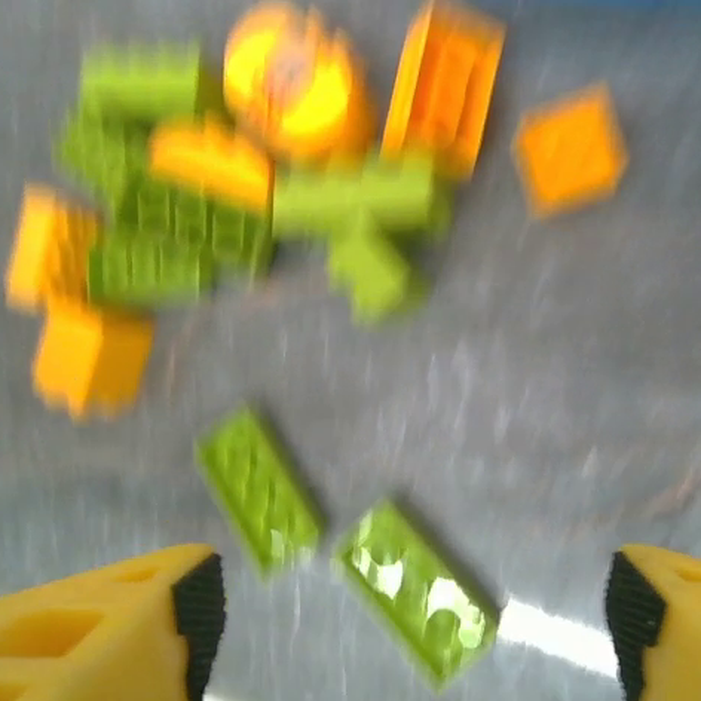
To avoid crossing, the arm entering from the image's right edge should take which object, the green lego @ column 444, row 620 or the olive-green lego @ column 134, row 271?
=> the green lego
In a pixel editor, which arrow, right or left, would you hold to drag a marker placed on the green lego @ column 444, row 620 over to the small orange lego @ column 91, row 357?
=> left
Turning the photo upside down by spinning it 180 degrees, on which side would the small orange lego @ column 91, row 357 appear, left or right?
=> right
